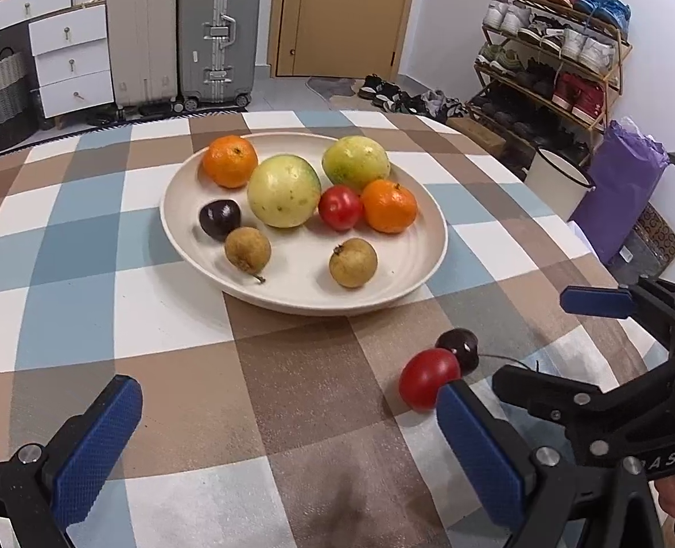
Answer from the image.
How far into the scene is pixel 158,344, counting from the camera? 0.21 metres
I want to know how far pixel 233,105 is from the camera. 1.81 metres
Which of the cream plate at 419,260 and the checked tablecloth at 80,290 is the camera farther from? the cream plate
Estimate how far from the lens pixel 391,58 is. 2.65 metres
